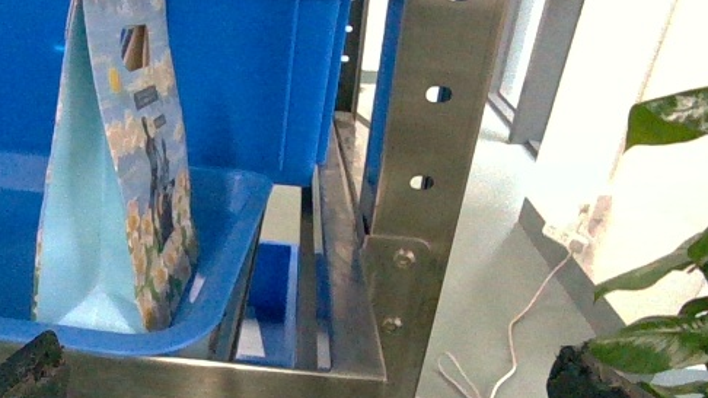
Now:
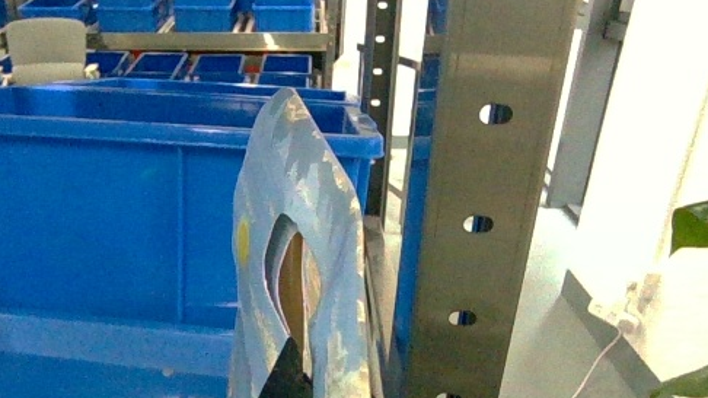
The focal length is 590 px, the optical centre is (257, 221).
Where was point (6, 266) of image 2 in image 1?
out of view
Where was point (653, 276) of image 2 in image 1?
[605, 197]
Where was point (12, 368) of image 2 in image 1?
out of view
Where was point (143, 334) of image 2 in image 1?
hidden
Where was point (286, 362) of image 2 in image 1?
on the gripper
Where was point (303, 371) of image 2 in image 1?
on the gripper
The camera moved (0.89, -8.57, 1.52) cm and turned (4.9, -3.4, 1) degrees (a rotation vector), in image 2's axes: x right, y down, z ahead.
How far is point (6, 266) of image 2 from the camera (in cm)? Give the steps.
Match in image 1: out of view, so can't triangulate
Depth by eye ~ 46.4 cm
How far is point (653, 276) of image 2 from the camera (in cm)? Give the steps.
Match in image 1: (605, 197)
Lens distortion: small
Corrected for the turn = (605, 197) rotated by (-4.9, 3.4, -1) degrees = (654, 241)
Disparity in y = 241 - 276 = -35 px
Pixels from centre = 241 - 221 = 20 px
Depth = (focal length * move down - pixels from centre * move ahead) / disparity = (590 * (-8.57) - 20 * 1.52) / (-35) = (-5056.3 - 30.4) / (-35) = -5086.7 / (-35) = 145.3 cm
